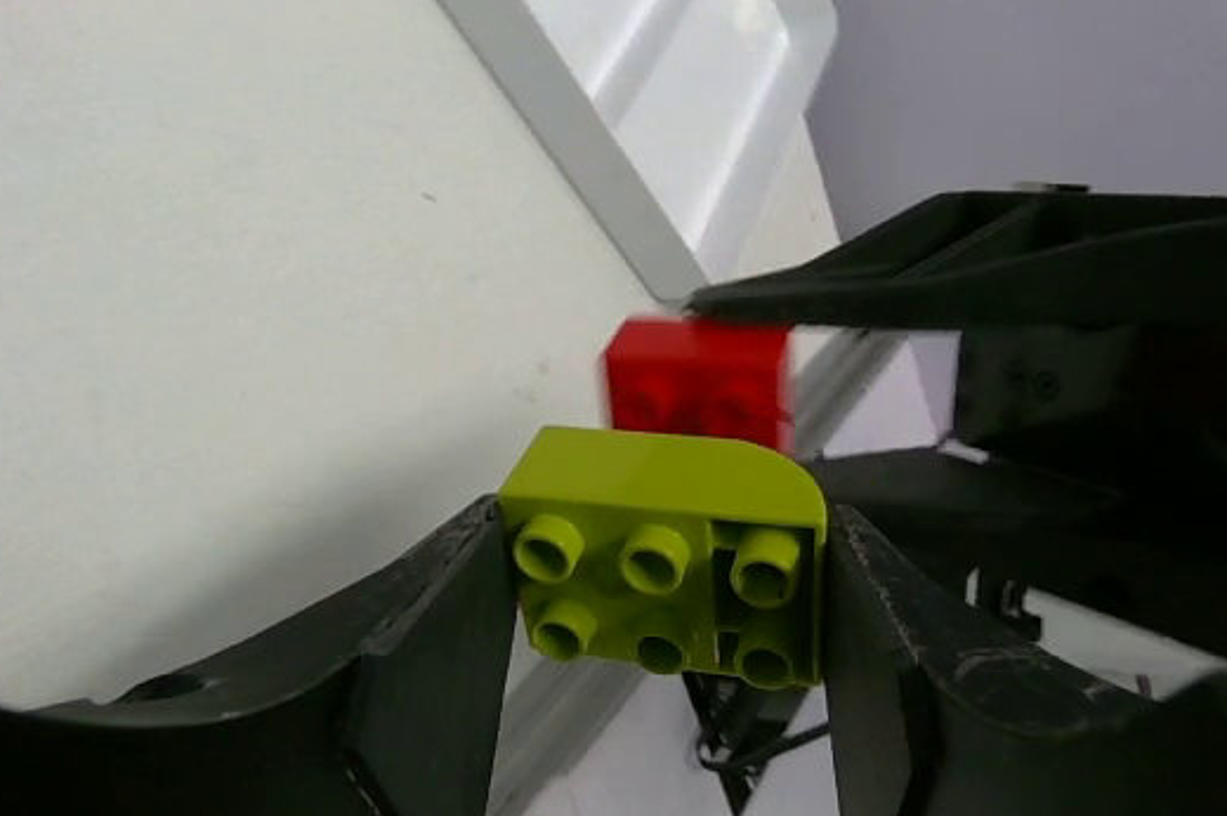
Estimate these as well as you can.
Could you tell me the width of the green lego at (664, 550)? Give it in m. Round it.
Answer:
0.04 m
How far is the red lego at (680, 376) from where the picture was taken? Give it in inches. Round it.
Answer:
6 in
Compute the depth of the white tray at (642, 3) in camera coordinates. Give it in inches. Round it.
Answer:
19 in
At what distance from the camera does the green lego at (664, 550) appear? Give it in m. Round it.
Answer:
0.13 m
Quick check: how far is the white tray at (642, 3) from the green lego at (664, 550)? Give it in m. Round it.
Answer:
0.43 m
